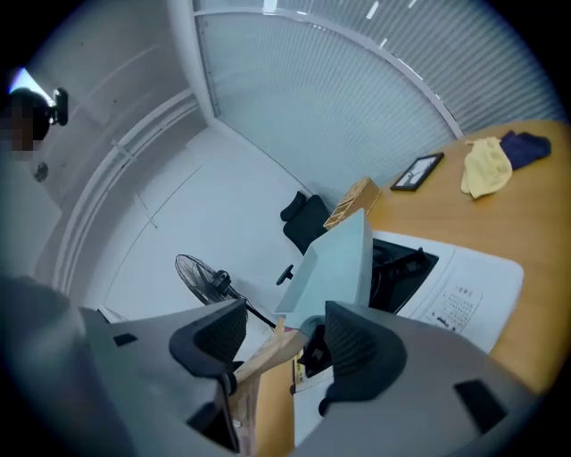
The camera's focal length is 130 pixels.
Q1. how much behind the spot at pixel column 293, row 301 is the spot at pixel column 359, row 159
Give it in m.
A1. approx. 0.402 m

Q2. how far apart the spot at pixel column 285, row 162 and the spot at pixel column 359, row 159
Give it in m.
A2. approx. 0.659 m

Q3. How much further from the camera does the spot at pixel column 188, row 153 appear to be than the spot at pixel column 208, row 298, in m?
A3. approx. 0.378 m

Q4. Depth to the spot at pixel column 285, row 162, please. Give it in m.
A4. approx. 1.111 m

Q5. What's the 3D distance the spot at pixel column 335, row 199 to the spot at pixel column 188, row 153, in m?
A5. approx. 1.703 m

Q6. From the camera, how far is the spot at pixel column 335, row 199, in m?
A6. approx. 1.049 m

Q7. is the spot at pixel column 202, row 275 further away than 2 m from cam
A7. no

